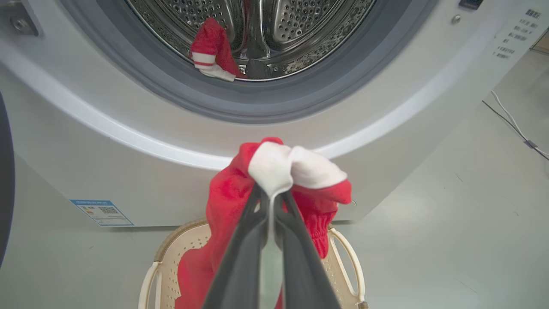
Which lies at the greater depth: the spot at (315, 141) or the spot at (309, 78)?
The spot at (315, 141)

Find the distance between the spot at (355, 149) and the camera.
Approximately 298 mm

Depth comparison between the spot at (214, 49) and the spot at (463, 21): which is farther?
The spot at (214, 49)

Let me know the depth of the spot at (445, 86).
Approximately 235 mm

